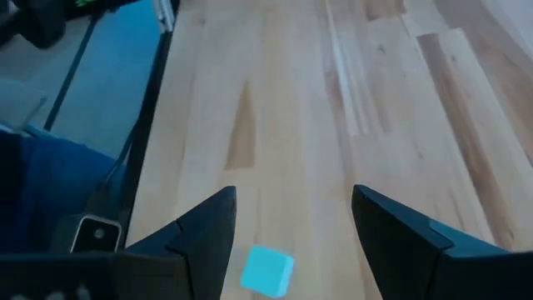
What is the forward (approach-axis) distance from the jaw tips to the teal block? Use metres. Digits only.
0.051
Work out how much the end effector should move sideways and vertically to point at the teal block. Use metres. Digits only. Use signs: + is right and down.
(-0.014, +0.091)
